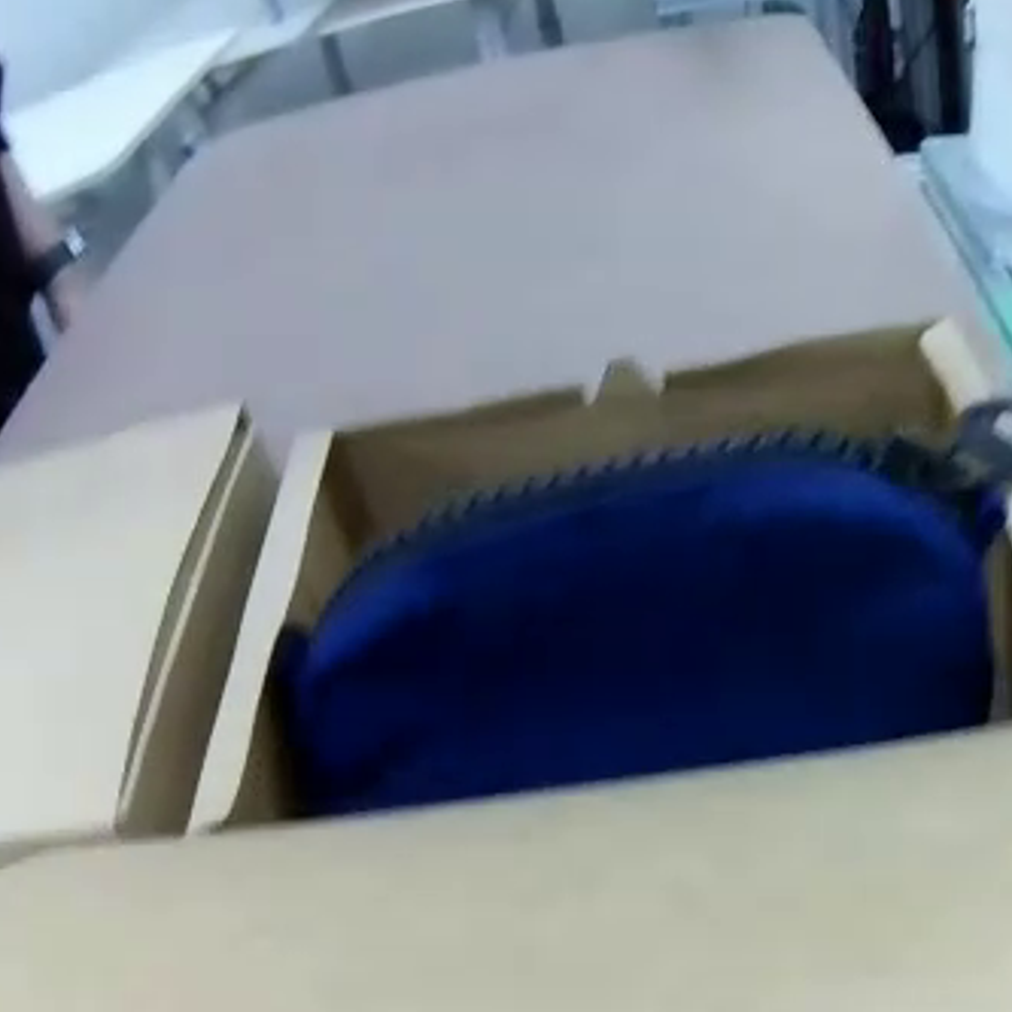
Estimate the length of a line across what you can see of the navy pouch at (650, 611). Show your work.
True span ≈ 20.4 cm
Edges: (279, 663), (983, 565)
Span in the image = √((983 − 279)² + (663 − 565)²) = 711 px
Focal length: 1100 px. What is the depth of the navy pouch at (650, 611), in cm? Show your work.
Distance from the camera = focal length × true span / span in the image = 1100 × 20.4 / 711 = 31.6 cm
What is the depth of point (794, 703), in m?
0.300
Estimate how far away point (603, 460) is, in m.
0.398
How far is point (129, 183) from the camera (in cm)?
118.3
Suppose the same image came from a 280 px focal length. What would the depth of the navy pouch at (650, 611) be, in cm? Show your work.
Distance from the camera = focal length × true span / span in the image = 280 × 20.4 / 711 = 8.0 cm
